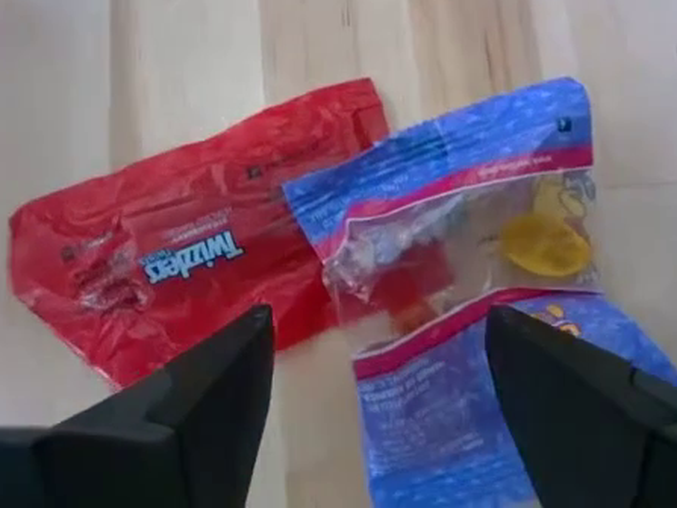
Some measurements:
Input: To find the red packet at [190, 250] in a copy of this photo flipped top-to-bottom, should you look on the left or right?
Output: left
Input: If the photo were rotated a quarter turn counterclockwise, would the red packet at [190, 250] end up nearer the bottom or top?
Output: bottom
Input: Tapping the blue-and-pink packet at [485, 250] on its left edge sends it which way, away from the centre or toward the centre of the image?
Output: away from the centre
